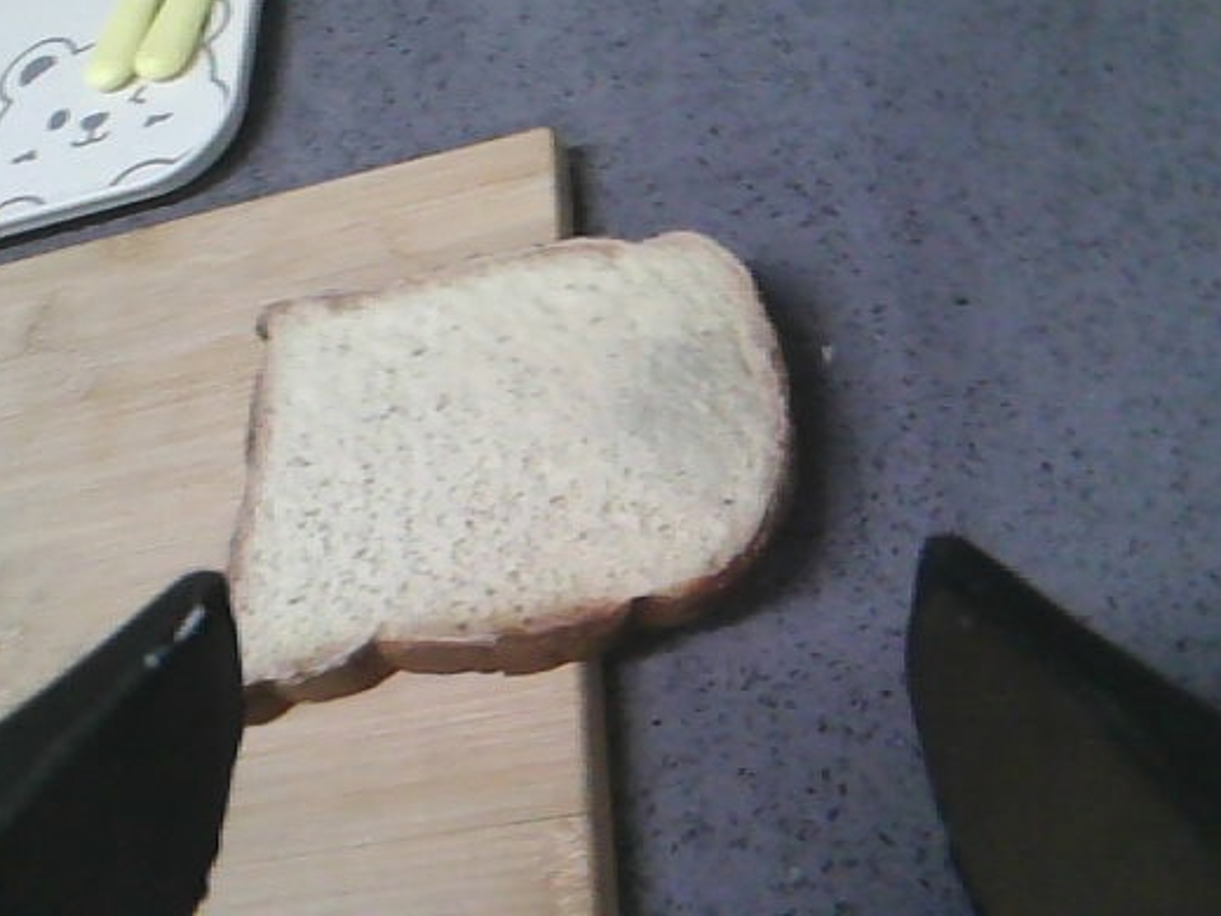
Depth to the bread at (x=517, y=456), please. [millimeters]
272mm.
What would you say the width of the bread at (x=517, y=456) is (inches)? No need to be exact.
5in.
